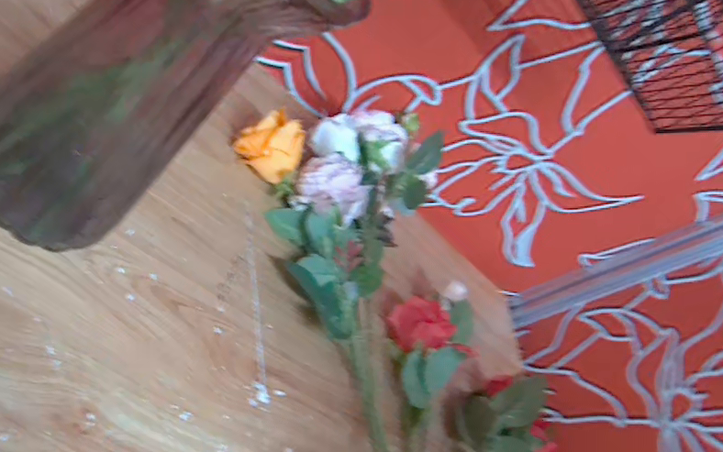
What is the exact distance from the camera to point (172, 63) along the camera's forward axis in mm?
273

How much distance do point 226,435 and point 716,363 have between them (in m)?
0.733

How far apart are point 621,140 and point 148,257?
2.113 feet

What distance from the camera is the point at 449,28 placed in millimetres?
719

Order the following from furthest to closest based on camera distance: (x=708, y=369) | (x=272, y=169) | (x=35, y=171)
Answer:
(x=708, y=369) → (x=272, y=169) → (x=35, y=171)

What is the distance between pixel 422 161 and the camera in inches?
27.33

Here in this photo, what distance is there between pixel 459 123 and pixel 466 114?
13 mm

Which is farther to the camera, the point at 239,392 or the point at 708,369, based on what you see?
the point at 708,369

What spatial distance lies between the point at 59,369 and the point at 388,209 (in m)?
0.426

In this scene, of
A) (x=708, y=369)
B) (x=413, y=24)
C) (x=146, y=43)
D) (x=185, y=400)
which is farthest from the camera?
(x=708, y=369)

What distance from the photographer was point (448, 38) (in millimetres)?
726

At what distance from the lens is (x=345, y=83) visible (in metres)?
0.746

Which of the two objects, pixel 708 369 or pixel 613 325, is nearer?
pixel 708 369

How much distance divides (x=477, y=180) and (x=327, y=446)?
0.477 metres

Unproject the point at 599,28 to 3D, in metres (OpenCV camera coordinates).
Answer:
(0.183, -0.149, 0.595)

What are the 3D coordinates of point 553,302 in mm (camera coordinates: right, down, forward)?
(278, 115, 1056)

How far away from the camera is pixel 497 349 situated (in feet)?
2.968

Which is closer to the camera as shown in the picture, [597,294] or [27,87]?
[27,87]

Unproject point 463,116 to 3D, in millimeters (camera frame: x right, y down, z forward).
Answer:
(109, -118, 806)

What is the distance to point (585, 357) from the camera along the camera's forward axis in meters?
1.010

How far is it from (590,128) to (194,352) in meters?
0.601

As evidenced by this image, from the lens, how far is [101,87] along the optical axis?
10.87 inches

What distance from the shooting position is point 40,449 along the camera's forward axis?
28.2 centimetres
